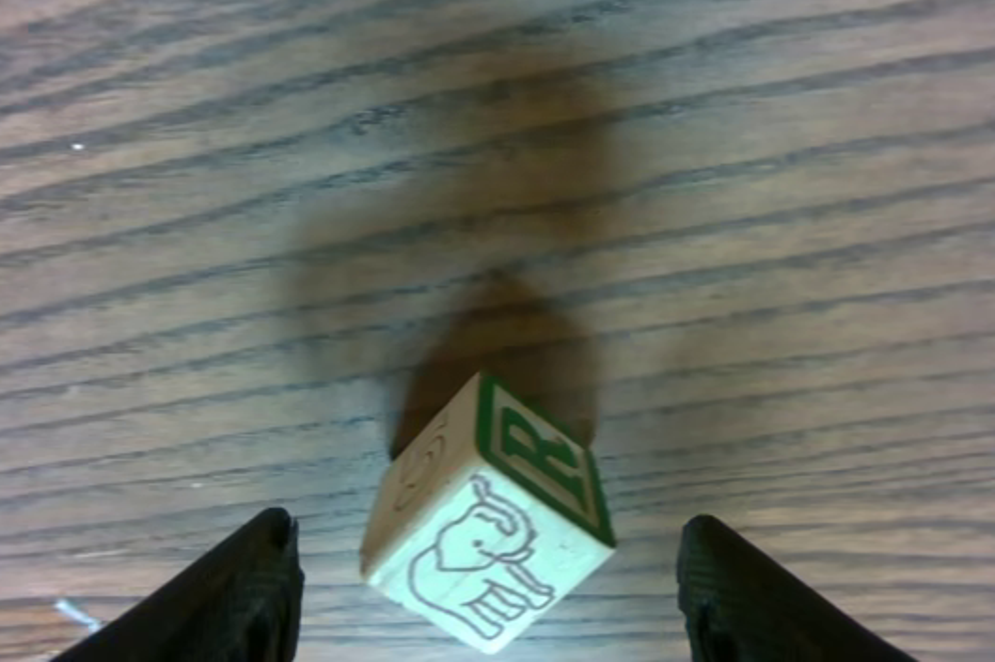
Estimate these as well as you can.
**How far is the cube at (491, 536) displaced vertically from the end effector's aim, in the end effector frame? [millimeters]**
Up: 2 millimeters.

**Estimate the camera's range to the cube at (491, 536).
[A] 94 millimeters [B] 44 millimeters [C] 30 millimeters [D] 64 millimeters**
A

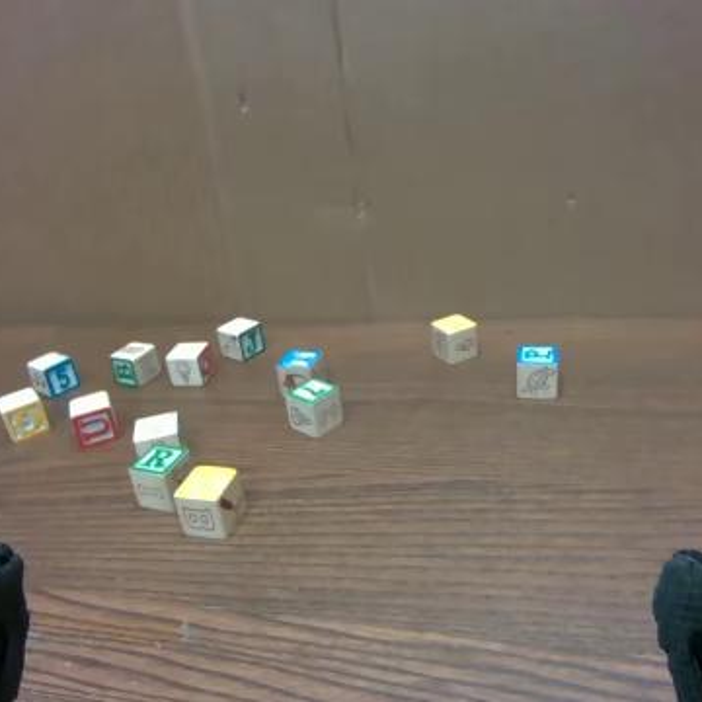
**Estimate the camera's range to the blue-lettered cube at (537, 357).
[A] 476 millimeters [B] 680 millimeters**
A

